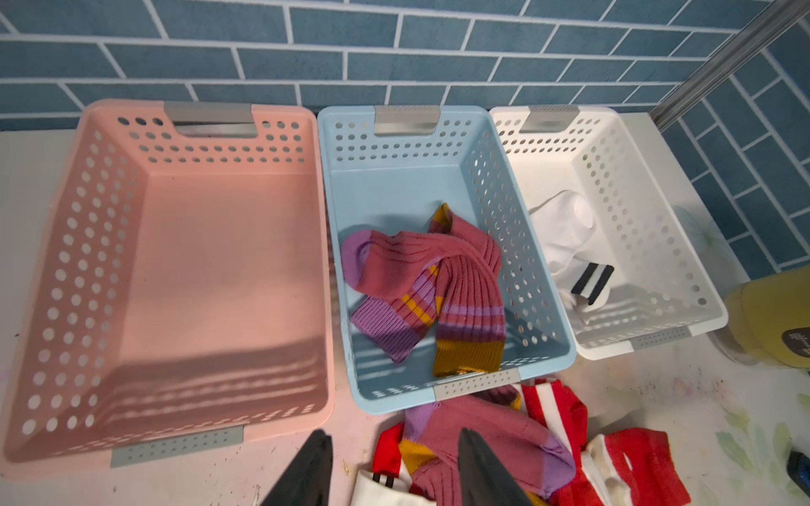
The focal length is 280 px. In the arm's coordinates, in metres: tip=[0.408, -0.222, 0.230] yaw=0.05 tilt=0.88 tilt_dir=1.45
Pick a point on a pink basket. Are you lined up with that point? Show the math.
Pink basket: pixel (175, 338)
Going straight down, the gripper lands at: (361, 411)
Offset right in the image ≈ -0.181 m
Offset up in the image ≈ 0.062 m
Image right, in the arm's axes = (cos(yaw), sin(yaw)) = (cos(0.05), sin(0.05)) = (0.999, 0.050)
Image up, in the arm's axes = (-sin(yaw), cos(yaw)) = (-0.050, 0.999)
Move = offset right × image right + offset up × image up = -0.181 × (0.999, 0.050) + 0.062 × (-0.050, 0.999) = (-0.184, 0.053) m
Target = tip + move = (0.408, -0.222) + (-0.184, 0.053) = (0.224, -0.169) m
Distance to move = √((-0.184)² + 0.053²) = 0.191 m
Lined up (within 0.02 m)? 0.191 ≥ 0.02, so no
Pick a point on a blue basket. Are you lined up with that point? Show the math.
Blue basket: pixel (392, 174)
Going straight down, the gripper lands at: (361, 411)
Offset right in the image ≈ 0.037 m
Offset up in the image ≈ 0.272 m
Image right, in the arm's axes = (cos(yaw), sin(yaw)) = (cos(0.05), sin(0.05)) = (0.999, 0.050)
Image up, in the arm's axes = (-sin(yaw), cos(yaw)) = (-0.050, 0.999)
Move = offset right × image right + offset up × image up = 0.037 × (0.999, 0.050) + 0.272 × (-0.050, 0.999) = (0.023, 0.274) m
Target = tip + move = (0.408, -0.222) + (0.023, 0.274) = (0.431, 0.052) m
Distance to move = √(0.023² + 0.274²) = 0.275 m
Lined up (within 0.02 m)? 0.275 ≥ 0.02, so no
